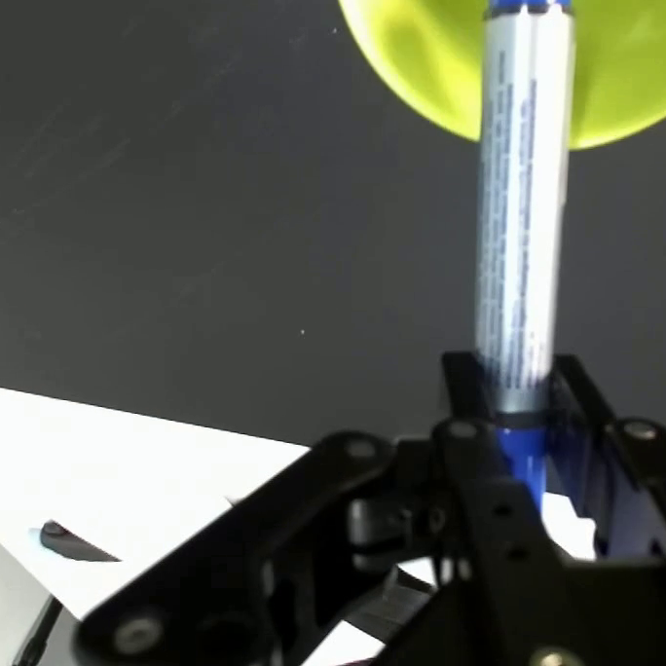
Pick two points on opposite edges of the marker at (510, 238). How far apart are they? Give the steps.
Real size ~ 1.7 cm
Opposite edges: (479, 237), (559, 241)
Apparent size = sqrt((559 - 479)**2 + (241 - 237)**2) = 80 px
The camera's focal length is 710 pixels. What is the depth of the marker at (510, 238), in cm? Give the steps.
Depth = focal length * real size / apparent size = 710 * 1.7 / 80 = 15.1 cm
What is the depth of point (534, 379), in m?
0.159
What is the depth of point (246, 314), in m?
0.410
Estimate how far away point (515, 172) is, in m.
0.145
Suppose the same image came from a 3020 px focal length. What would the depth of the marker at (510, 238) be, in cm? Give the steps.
Depth = focal length * real size / apparent size = 3020 * 1.7 / 80 = 64.2 cm
